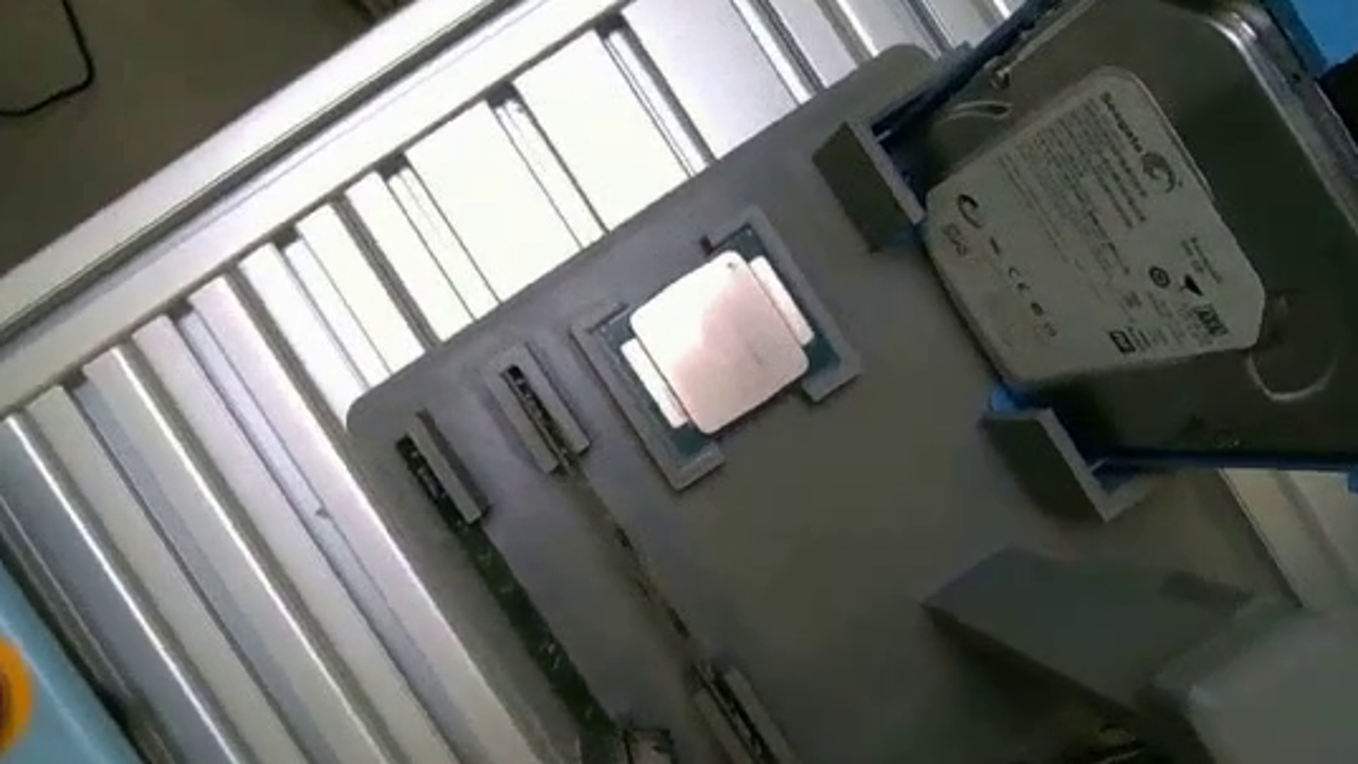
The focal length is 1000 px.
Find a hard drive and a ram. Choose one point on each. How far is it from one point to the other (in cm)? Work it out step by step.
Hard drive: pixel (1119, 256), depth ≈ 20.8 cm
Ram: pixel (514, 598), depth ≈ 29.8 cm
Difference across the image ≈ 15.5 cm
Depth difference = 29.8 - 20.8 = 9.0 cm
Straight-line distance = √(difference across the image² + depth difference²) = √(15.5² + 9.0²) = 17.9 cm
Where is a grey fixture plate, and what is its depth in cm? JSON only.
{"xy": [850, 570], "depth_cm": 29.8}
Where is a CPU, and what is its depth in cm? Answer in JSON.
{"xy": [719, 340], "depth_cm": 28.4}
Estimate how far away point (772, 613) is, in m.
0.299
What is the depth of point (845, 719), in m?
0.299
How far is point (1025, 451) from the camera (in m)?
0.280
